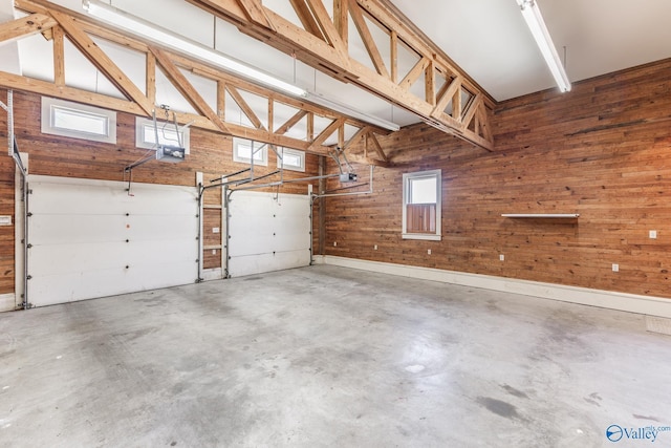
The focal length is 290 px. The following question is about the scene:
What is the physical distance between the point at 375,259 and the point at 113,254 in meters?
5.82

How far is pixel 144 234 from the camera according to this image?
19.2ft

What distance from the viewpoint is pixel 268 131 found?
15.6 feet

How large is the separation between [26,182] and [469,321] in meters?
7.18

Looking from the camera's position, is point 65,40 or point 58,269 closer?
point 65,40

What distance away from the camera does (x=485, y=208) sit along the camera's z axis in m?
5.86

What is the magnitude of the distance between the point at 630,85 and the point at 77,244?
9411 millimetres

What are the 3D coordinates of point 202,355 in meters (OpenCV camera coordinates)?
(-1.38, 1.37, 3.01)

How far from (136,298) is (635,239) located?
27.1 ft

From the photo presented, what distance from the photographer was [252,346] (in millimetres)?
3223

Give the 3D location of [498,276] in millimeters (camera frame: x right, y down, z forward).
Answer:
(3223, 1036, 5715)

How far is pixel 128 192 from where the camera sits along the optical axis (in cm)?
567

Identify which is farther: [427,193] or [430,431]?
[427,193]

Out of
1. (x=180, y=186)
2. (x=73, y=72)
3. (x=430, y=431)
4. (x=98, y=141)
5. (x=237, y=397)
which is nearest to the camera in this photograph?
(x=430, y=431)

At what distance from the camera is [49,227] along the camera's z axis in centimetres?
489

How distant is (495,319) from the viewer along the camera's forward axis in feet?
13.3

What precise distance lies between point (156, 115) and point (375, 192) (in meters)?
5.35

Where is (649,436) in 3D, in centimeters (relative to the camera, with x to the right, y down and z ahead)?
(205, 139, 189)

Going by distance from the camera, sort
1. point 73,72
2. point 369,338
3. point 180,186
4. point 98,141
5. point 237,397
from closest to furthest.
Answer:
1. point 237,397
2. point 369,338
3. point 73,72
4. point 98,141
5. point 180,186

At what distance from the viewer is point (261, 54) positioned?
395 centimetres

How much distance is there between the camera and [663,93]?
13.6ft

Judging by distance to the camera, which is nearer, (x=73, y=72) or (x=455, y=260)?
(x=73, y=72)

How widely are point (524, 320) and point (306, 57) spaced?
4.27 metres
